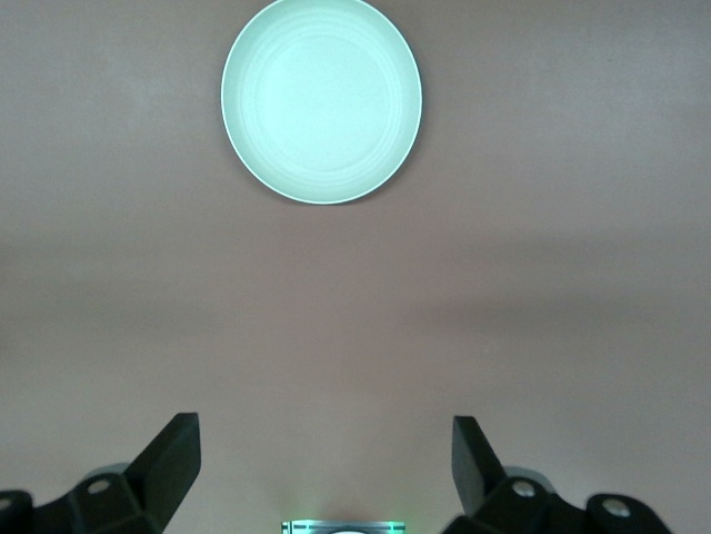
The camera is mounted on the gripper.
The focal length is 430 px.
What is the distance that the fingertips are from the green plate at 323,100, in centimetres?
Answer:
The Euclidean distance from the gripper fingertips to the green plate at 323,100 is 42.8 cm.
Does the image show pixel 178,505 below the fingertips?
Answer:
Yes.
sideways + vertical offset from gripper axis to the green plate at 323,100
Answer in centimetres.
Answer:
Aligning the claw with the green plate at 323,100 in gripper coordinates takes 2.6 cm left and 21.6 cm up.
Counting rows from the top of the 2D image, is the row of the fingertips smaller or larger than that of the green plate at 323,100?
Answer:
The row number is larger for the fingertips.
